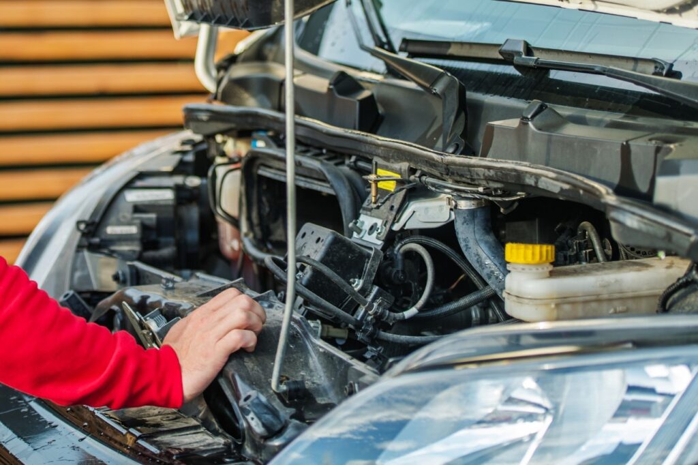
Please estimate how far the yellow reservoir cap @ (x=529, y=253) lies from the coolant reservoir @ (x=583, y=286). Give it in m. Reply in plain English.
distance from the yellow reservoir cap @ (x=529, y=253) to the coolant reservoir @ (x=583, y=286) is roughly 0.08 m
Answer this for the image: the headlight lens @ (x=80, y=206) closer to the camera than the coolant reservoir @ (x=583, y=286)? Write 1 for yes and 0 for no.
0
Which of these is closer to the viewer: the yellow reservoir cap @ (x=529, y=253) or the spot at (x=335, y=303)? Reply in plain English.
Between the spot at (x=335, y=303) and the yellow reservoir cap @ (x=529, y=253), the nearer to the camera turns out to be the yellow reservoir cap @ (x=529, y=253).
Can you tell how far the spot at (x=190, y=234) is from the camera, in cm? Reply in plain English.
The range from the camera to the spot at (x=190, y=234) is 260 cm.
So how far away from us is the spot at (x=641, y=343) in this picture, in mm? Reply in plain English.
From where the picture was taken, the spot at (x=641, y=343) is about 1408 mm away.
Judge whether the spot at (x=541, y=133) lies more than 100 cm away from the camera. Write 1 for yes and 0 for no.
1
